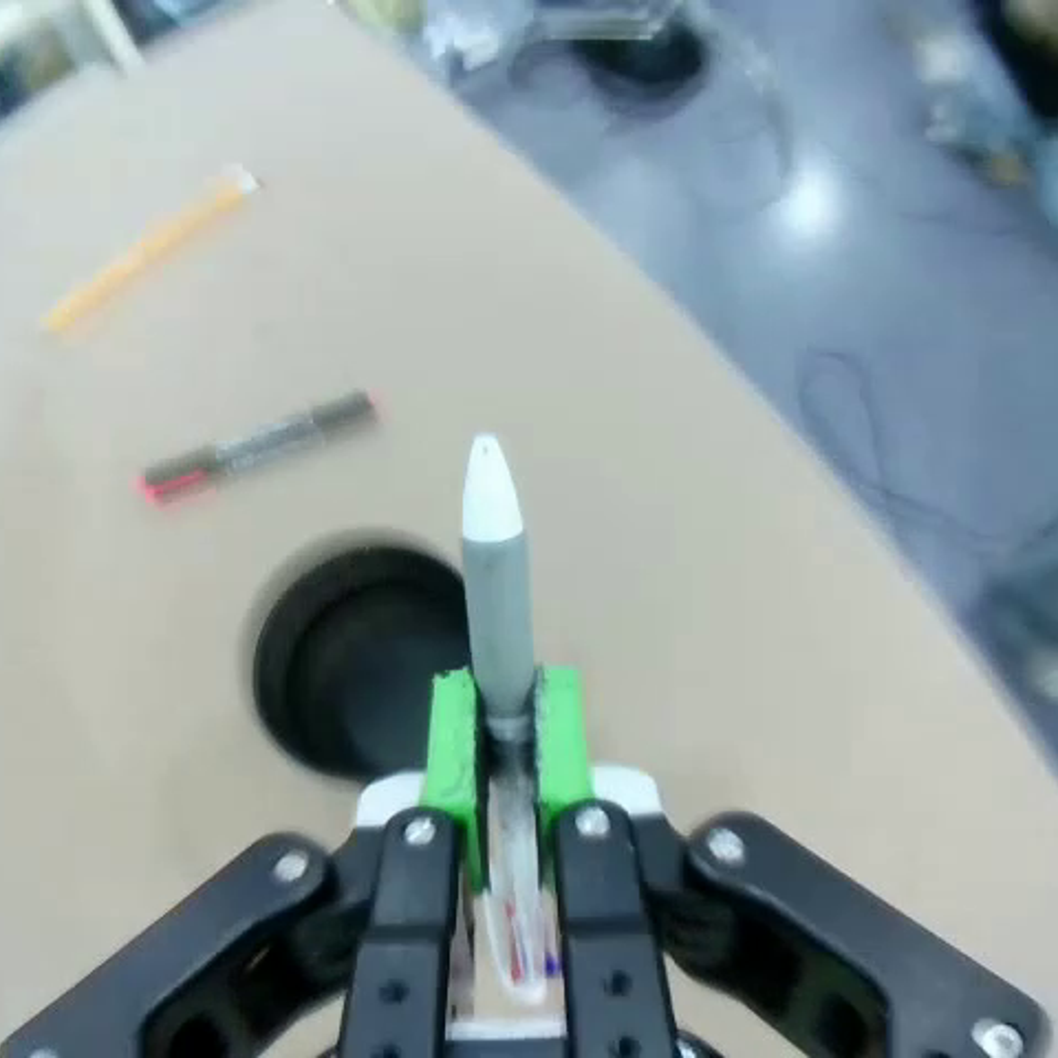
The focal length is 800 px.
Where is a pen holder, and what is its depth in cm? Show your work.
Pixel: (349, 655)
Edge pixels: (308, 766), (410, 546)
Size in pixels = sqrt((410 - 308)^2 + (766 - 546)^2) = 242 px
True size: about 8.1 cm
Distance from the camera = focal length * true size / size in pixels = 800 * 8.1 / 242 = 26.8 cm
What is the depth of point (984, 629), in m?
1.211
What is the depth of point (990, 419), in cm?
134.5
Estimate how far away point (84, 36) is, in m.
1.513
